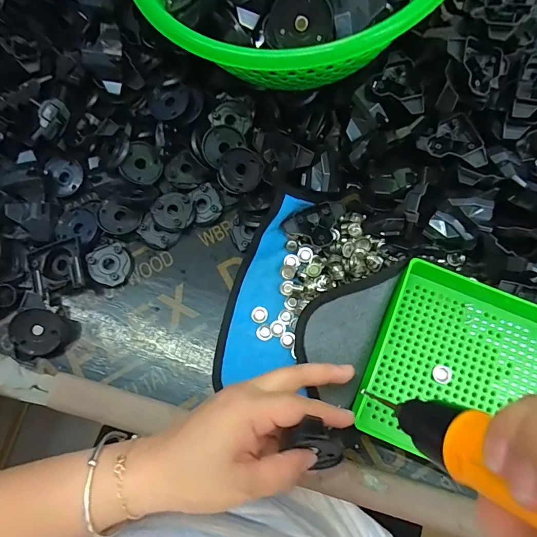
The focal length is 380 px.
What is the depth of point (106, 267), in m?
0.362
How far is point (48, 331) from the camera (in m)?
0.332
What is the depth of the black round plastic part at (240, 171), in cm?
37.4
